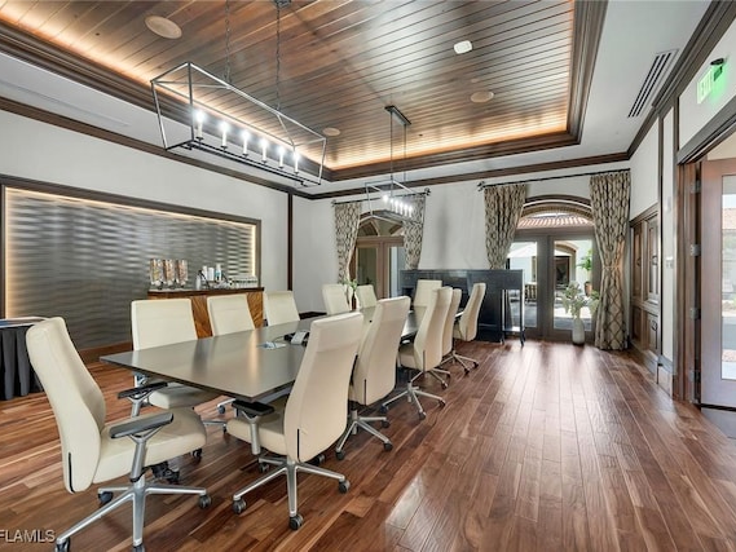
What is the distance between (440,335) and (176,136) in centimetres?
438

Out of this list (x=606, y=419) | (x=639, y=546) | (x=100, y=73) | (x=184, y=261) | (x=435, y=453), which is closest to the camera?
(x=639, y=546)

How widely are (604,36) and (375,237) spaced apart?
563 centimetres

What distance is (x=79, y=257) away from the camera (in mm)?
4573

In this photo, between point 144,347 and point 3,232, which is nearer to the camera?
point 144,347

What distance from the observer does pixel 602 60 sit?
285cm

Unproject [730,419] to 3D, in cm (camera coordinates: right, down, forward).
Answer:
(307, 122, 285)

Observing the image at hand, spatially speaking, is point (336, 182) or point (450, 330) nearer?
point (450, 330)

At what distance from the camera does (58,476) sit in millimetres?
2229

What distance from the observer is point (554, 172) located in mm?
5827

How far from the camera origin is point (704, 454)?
7.45 feet

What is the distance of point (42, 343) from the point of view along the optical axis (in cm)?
144

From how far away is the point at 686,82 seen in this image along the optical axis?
9.84 ft

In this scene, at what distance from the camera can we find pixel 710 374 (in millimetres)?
3042

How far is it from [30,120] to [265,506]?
4.92 metres

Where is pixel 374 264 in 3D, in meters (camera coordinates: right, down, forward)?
(0.17, -0.26, 7.96)

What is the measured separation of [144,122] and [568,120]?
5290 millimetres

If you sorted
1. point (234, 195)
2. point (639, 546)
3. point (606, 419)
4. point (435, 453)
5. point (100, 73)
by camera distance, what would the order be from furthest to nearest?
1. point (234, 195)
2. point (100, 73)
3. point (606, 419)
4. point (435, 453)
5. point (639, 546)

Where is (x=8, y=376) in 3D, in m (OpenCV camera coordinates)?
(-3.48, 0.98, 3.52)

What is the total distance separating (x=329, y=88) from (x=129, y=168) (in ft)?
10.3

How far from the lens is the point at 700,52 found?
2669 millimetres

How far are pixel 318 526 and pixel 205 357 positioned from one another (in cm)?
120

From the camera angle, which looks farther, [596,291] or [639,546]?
[596,291]
